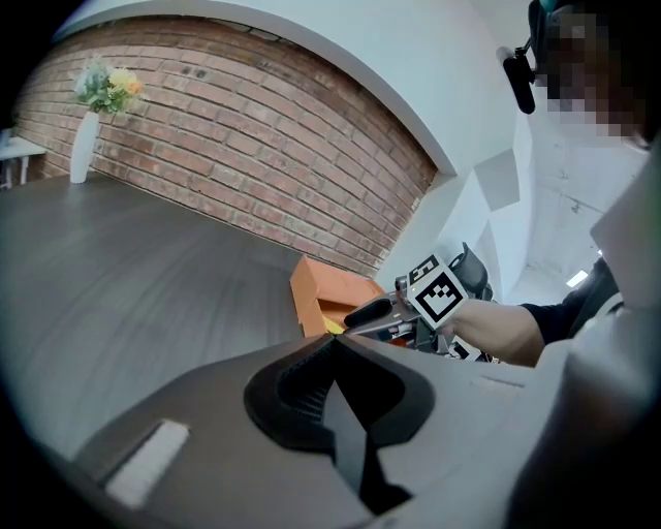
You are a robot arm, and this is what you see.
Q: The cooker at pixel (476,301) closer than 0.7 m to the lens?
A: I can't tell, because I don't see any cooker.
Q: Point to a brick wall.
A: (237,155)
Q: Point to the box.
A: (315,297)
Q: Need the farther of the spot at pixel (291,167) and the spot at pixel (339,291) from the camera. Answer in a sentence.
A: Of the spot at pixel (291,167) and the spot at pixel (339,291), the more remote from the camera is the spot at pixel (291,167).
